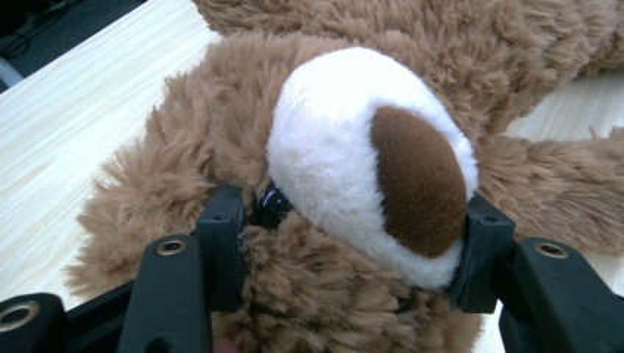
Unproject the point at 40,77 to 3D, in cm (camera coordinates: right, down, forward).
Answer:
(-24.0, -8.8, 28.0)

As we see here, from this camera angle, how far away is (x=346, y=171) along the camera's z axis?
0.076 metres

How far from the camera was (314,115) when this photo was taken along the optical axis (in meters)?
0.078

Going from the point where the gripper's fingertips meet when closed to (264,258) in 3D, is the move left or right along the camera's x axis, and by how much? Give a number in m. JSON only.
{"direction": "left", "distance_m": 0.021}

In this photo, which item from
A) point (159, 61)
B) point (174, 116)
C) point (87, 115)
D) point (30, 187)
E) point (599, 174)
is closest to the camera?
point (174, 116)

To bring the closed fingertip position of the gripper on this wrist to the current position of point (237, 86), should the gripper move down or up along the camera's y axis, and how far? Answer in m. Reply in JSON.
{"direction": "up", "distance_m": 0.031}

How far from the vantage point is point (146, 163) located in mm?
86

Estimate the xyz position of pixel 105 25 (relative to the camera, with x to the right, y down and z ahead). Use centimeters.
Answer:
(-105.6, -77.2, 161.7)

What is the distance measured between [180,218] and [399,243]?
0.056 metres

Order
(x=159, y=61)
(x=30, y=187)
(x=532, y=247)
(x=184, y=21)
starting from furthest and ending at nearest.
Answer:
(x=184, y=21) > (x=159, y=61) > (x=30, y=187) > (x=532, y=247)

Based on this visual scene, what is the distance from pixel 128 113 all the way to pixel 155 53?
73 millimetres

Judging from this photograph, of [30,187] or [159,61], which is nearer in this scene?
[30,187]

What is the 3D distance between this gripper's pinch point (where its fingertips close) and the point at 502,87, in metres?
0.078

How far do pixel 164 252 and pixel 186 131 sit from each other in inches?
1.40

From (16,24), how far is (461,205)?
239.4 cm

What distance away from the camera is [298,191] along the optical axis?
0.246 feet

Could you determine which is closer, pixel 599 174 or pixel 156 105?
pixel 599 174

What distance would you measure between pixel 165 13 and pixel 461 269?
353 mm

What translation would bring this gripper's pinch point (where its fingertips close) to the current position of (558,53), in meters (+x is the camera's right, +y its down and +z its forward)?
(0.089, -0.057, 0.013)

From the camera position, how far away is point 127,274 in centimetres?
7.9

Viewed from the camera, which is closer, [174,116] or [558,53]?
[174,116]

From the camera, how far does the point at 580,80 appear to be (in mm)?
204

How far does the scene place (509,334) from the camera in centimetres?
6.5

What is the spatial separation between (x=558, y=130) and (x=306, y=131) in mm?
181

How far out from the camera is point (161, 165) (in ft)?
0.279

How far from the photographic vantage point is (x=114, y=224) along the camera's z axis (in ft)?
0.270

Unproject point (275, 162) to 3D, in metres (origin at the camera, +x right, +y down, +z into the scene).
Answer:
(-0.009, -0.004, 0.082)
